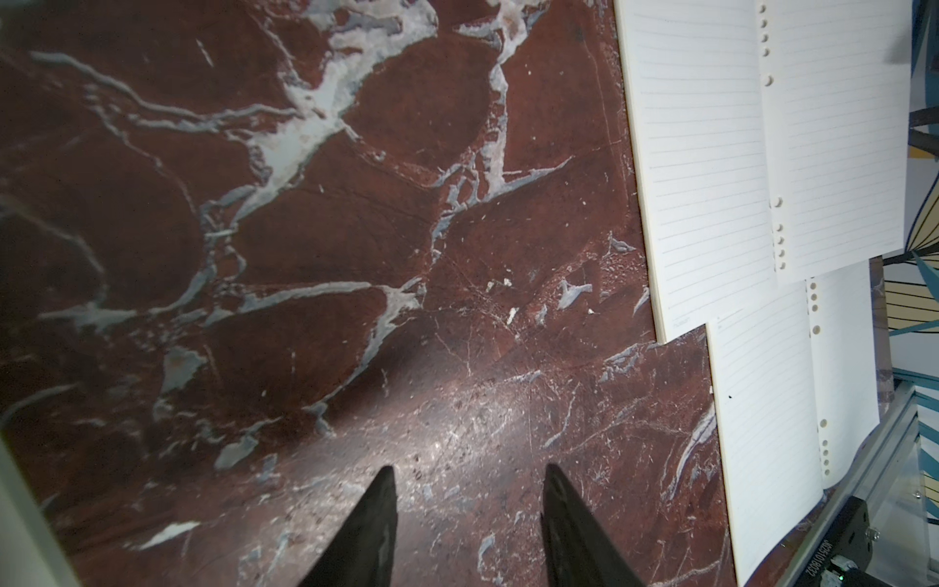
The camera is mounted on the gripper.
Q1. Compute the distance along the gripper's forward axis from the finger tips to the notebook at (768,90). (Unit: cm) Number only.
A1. 22.9

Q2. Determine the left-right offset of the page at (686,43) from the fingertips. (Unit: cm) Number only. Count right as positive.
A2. +14.1

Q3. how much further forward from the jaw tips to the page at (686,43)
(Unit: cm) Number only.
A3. 19.3

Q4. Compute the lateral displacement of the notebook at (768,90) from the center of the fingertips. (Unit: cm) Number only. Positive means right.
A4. +23.2

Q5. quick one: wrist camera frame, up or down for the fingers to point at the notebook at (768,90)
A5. up

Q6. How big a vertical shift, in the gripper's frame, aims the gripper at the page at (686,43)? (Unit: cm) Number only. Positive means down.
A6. -12.6

